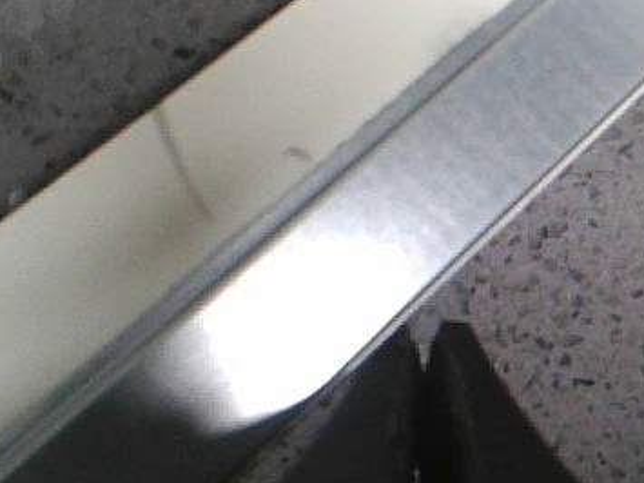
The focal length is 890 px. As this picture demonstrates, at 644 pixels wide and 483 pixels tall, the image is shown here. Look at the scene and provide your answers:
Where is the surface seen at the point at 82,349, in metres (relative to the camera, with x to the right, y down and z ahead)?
(-0.031, 0.014, 0.123)

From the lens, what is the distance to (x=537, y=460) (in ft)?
0.269

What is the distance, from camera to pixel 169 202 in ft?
0.416

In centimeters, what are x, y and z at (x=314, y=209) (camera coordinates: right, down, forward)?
(-0.1, -0.4, 12.4)

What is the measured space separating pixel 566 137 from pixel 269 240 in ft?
0.146

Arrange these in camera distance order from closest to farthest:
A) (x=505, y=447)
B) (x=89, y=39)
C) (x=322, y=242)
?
1. (x=505, y=447)
2. (x=322, y=242)
3. (x=89, y=39)

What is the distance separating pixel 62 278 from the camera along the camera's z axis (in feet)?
0.411

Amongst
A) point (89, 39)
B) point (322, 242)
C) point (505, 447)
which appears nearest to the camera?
point (505, 447)

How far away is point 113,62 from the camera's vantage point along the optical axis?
14.4cm

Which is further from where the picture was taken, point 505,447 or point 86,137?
point 86,137

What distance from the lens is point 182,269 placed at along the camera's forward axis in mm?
125

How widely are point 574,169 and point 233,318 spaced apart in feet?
0.221

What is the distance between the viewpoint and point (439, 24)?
13.1cm

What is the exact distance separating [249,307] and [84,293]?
0.072ft

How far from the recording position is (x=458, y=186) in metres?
0.124

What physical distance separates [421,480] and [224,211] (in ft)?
0.155

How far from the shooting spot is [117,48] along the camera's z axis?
0.144m

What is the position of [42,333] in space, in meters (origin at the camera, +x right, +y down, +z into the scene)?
(-0.036, 0.011, 0.124)

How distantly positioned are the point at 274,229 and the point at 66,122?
0.134ft

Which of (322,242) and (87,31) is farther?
(87,31)

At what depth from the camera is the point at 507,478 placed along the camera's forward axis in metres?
0.079

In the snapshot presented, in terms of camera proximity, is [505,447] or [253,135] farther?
[253,135]

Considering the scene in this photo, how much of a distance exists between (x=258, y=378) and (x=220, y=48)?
5.6 cm
